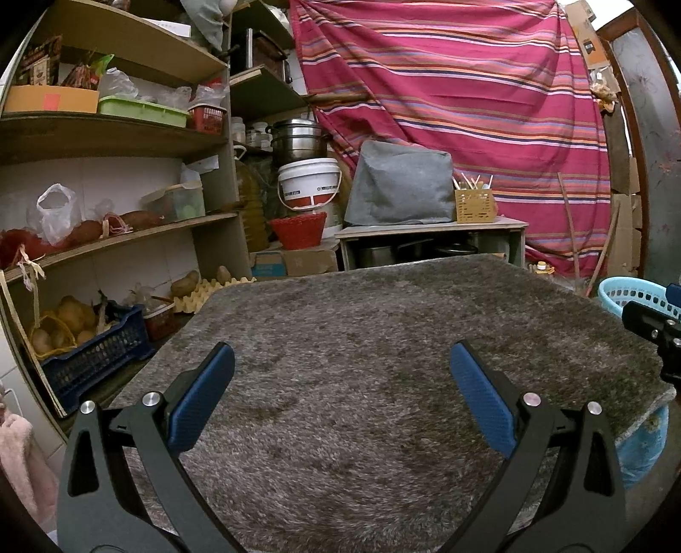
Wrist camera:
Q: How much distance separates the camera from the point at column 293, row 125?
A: 1.087 metres
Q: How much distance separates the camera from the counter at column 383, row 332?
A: 0.357 metres
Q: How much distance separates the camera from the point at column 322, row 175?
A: 1.141 metres
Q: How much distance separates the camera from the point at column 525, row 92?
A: 0.922 metres
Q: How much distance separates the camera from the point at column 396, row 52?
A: 1.014 metres
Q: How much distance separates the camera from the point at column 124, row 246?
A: 0.651 metres
